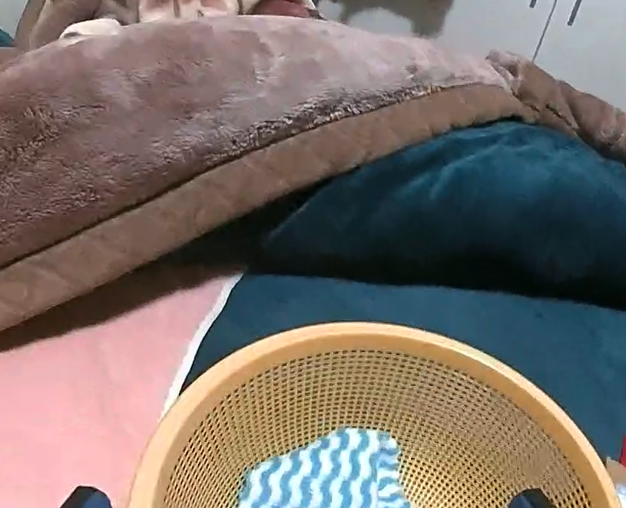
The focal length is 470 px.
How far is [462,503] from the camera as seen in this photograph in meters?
0.295

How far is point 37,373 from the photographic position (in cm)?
33.2

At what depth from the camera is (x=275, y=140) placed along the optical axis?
42.2 centimetres

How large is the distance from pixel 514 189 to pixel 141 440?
463 millimetres

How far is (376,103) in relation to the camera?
0.488 meters

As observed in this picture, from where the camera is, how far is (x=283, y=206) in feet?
1.517

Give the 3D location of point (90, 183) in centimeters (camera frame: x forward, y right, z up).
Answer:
(32.5, -16.4, 6.0)

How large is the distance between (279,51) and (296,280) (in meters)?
0.236

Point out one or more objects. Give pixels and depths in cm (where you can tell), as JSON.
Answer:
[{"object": "dark teal plush bedspread", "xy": [509, 352]}, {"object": "heaped brown fleece blanket", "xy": [102, 138], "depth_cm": 31.7}]

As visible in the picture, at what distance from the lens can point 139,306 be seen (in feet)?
1.379

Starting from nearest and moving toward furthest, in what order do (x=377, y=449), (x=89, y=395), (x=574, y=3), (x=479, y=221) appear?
(x=377, y=449) < (x=89, y=395) < (x=479, y=221) < (x=574, y=3)

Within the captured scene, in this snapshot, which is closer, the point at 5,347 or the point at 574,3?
the point at 5,347

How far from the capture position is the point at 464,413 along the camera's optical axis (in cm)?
30.4

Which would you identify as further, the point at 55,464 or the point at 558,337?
the point at 558,337

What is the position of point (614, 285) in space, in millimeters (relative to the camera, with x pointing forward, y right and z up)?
(558, 413, -22)

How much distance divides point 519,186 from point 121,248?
0.428 metres

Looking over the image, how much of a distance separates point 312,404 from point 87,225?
224 mm

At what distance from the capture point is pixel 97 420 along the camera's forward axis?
0.314 metres
